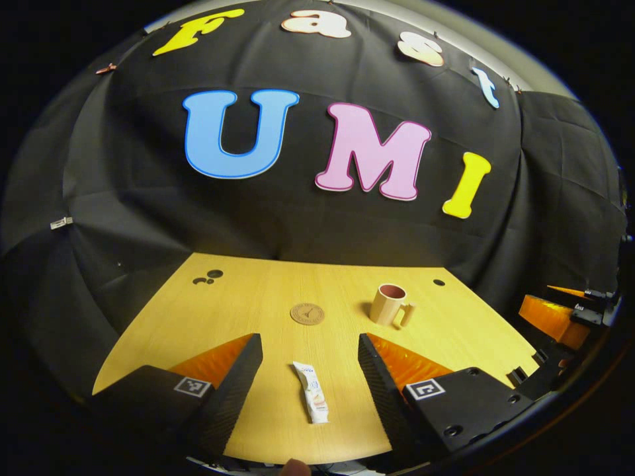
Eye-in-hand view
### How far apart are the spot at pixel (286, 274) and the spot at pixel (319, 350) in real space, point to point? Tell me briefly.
They're about 34.2 cm apart.

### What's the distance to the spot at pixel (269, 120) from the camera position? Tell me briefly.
Estimated at 48.5 cm.

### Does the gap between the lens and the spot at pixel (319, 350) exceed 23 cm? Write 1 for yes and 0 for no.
1

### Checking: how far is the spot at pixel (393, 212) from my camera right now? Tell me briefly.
Close to 69.2 cm.

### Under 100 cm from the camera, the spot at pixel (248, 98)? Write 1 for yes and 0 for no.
1

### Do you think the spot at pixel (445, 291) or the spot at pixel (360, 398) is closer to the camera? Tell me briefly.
The spot at pixel (360, 398) is closest.

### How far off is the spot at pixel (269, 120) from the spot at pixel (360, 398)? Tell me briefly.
Roughly 75.1 cm.

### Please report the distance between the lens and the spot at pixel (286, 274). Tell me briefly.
About 68.4 cm from the camera.

